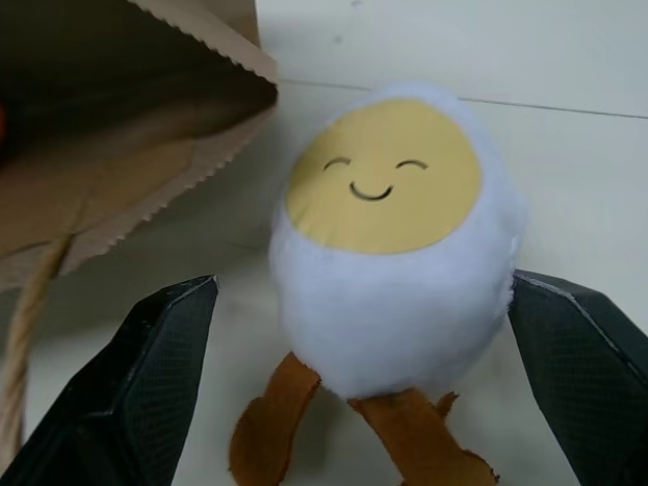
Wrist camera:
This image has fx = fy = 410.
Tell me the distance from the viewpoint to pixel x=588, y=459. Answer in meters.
0.068
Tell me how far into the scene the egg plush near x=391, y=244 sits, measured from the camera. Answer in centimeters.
8.8
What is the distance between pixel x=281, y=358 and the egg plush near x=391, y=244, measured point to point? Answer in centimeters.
3.8
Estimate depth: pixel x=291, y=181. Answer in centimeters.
11.3
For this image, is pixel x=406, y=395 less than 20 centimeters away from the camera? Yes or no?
yes
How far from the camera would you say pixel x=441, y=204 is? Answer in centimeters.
9.9
